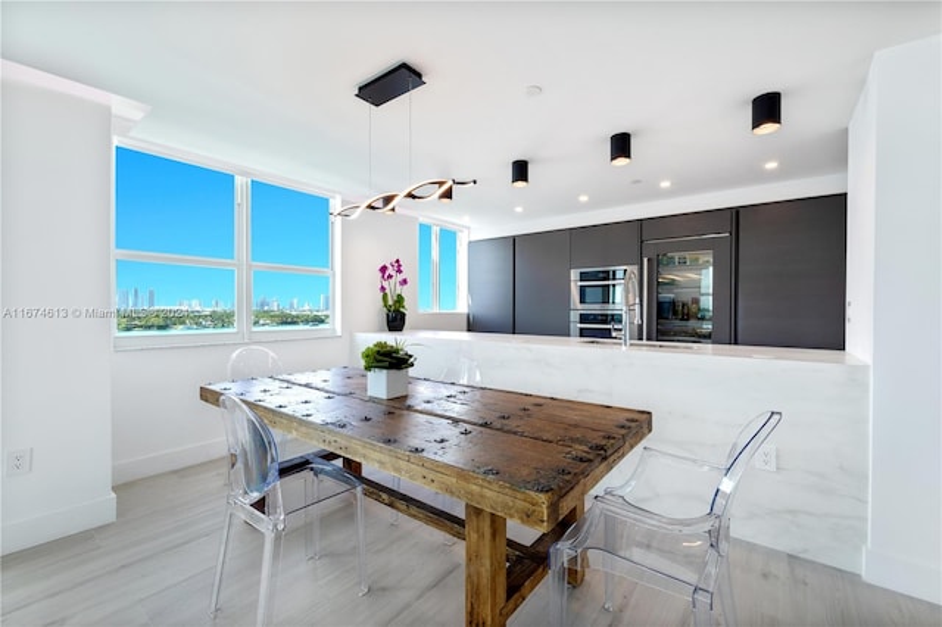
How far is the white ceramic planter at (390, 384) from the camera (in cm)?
210.5
